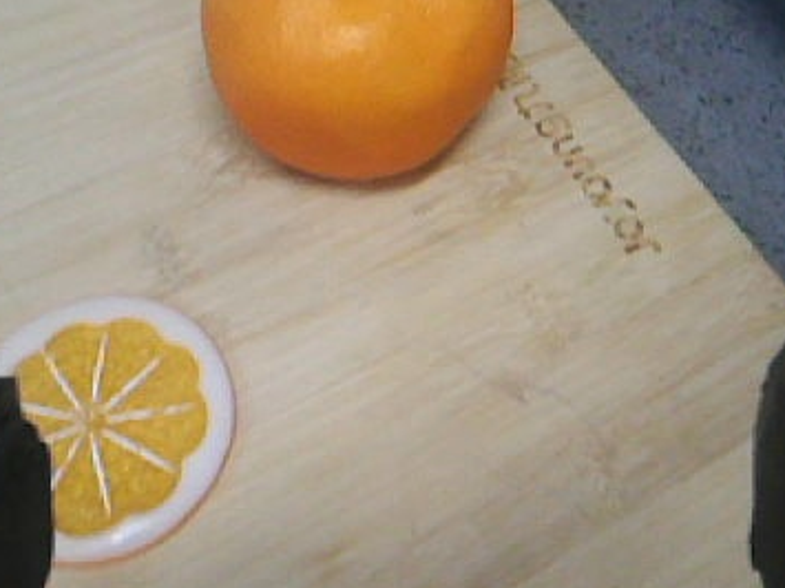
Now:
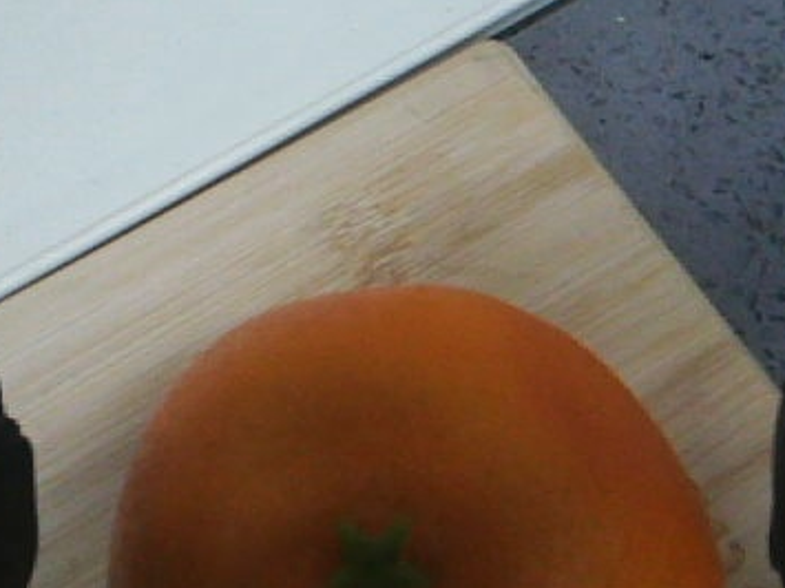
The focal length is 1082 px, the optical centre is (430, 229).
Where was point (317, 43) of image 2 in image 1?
out of view
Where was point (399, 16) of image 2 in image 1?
out of view
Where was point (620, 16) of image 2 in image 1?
out of view
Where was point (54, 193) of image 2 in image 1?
out of view
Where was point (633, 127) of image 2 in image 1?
out of view
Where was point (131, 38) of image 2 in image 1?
out of view
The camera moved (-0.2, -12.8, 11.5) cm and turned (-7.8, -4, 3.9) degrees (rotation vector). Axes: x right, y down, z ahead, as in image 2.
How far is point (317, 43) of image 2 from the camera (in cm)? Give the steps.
In image 1: out of view, so can't triangulate
Depth ≈ 22.3 cm
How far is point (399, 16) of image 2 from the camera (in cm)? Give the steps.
In image 1: out of view, so can't triangulate
Depth ≈ 22.2 cm
